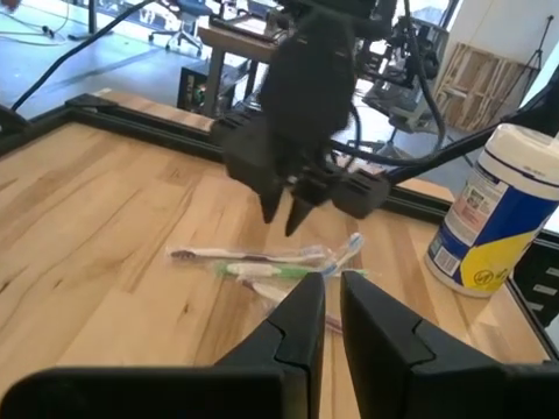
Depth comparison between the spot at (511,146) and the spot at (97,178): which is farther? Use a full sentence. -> In terms of distance to the camera, between the spot at (511,146) and the spot at (97,178) the larger belongs to the spot at (97,178).
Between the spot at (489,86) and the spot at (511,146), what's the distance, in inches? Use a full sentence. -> The actual distance between the spot at (489,86) and the spot at (511,146) is close to 196.0 inches.
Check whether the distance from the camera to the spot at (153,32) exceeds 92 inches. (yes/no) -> yes
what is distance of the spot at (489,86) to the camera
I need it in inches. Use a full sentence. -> From the viewpoint of this photo, the spot at (489,86) is 179.0 inches away.
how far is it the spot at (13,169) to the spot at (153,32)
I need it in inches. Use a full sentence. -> In the real scene, the spot at (13,169) and the spot at (153,32) are separated by 169.3 inches, point to point.
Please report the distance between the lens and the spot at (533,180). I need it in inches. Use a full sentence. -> The spot at (533,180) has a depth from the camera of 15.9 inches.
